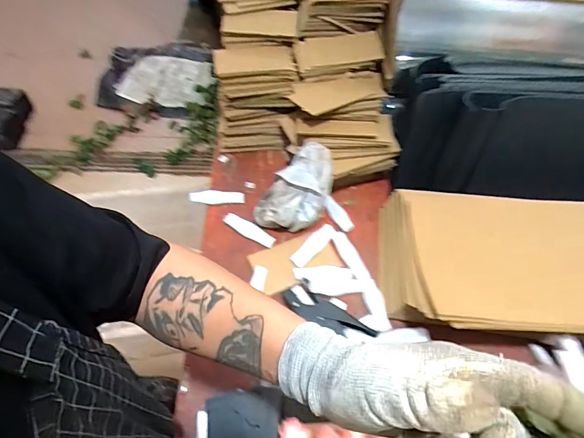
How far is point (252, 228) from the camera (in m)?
0.667
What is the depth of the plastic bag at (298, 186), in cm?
67.0
